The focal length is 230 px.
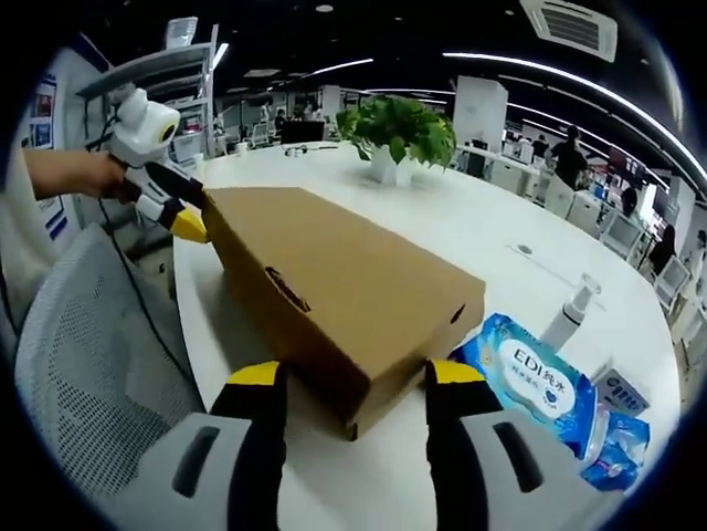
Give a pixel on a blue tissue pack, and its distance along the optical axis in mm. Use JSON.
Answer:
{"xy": [526, 382], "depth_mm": 141}

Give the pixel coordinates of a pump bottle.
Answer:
(570,310)

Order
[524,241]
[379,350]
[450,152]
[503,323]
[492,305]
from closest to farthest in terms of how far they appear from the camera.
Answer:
1. [379,350]
2. [503,323]
3. [492,305]
4. [524,241]
5. [450,152]

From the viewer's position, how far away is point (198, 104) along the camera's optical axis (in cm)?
129.8

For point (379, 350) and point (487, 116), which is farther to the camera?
point (487, 116)

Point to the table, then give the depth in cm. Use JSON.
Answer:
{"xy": [486, 239], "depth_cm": 43.9}

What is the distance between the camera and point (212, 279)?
0.297 meters

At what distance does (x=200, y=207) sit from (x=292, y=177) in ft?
1.713

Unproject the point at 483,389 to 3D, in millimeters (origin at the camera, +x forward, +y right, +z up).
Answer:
(73, 52, -52)

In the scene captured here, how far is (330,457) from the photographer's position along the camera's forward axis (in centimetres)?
13.3

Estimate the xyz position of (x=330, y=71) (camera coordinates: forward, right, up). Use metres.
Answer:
(4.700, -0.650, 5.104)

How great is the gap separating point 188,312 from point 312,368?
0.792 feet

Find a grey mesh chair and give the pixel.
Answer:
(88, 342)

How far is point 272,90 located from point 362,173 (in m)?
6.372

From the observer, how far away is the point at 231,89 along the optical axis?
14.156 feet

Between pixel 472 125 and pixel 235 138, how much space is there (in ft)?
18.410

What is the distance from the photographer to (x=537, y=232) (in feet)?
1.664

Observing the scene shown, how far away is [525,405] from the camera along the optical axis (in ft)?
0.399

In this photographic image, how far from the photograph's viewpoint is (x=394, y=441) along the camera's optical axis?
0.480 feet

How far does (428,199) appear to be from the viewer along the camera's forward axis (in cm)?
61.2

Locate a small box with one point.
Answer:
[619,394]

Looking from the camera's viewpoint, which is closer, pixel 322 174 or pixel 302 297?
pixel 302 297
